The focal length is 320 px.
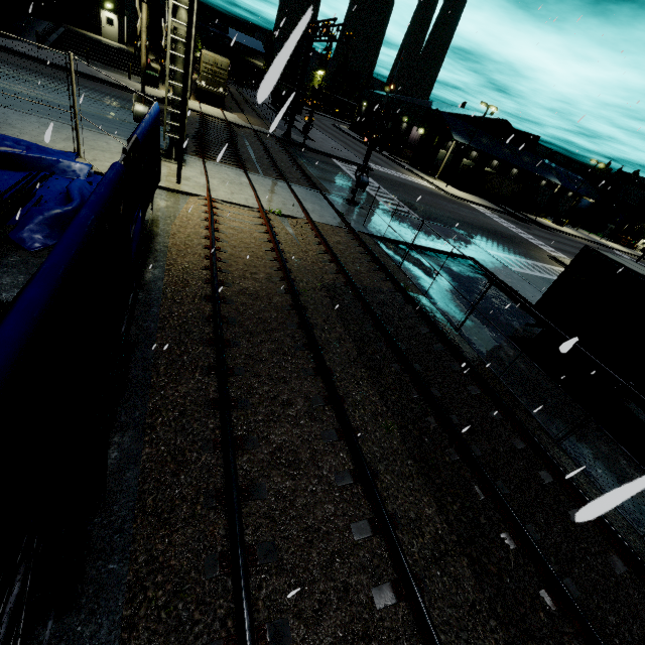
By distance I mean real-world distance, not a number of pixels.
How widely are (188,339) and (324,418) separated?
3.09m

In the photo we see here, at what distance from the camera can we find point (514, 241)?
29.4 meters

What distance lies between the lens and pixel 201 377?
5.75 meters

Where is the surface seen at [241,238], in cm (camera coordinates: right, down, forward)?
(-273, -283, 1084)

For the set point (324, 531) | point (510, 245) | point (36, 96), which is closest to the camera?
point (324, 531)

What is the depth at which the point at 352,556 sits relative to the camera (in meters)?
4.28

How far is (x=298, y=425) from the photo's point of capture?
564cm

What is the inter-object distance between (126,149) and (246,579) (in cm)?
582

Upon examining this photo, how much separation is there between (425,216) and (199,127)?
707 inches

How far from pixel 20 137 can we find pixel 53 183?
164 inches

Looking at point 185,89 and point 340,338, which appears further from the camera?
point 185,89

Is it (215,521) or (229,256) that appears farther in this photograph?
(229,256)

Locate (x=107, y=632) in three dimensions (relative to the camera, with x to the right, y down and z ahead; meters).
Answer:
(-2.12, 3.06, 3.18)

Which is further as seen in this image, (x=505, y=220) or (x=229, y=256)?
(x=505, y=220)

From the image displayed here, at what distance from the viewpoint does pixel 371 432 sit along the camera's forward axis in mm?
6047

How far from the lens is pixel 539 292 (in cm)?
1755

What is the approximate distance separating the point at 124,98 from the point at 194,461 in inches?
1132

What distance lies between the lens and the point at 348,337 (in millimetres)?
8453

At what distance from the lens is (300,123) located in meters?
47.8

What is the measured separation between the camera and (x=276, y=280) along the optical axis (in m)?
9.30

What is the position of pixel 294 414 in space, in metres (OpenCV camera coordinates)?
(-0.50, 1.66, 5.79)

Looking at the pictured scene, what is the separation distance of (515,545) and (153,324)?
7.59 metres

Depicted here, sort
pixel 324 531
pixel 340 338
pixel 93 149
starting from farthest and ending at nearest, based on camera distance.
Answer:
pixel 93 149 → pixel 340 338 → pixel 324 531
